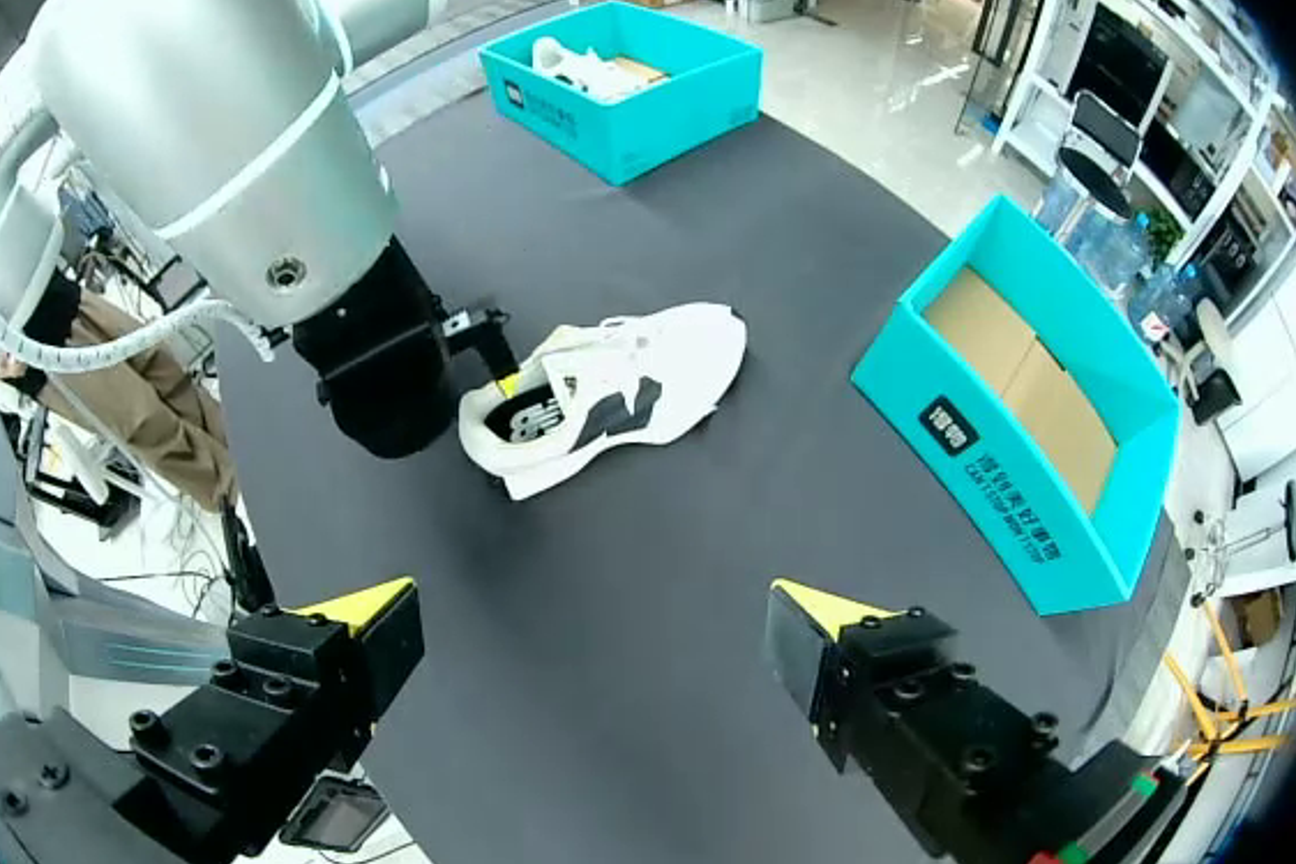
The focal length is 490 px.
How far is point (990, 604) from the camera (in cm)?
34.5
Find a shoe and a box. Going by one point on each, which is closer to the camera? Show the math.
Shoe: pixel (623, 381), depth ≈ 41.9 cm
Box: pixel (630, 134), depth ≈ 55.7 cm
Comparison: 41.9 < 55.7
Closer: shoe
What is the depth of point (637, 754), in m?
0.35
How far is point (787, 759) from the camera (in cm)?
32.8
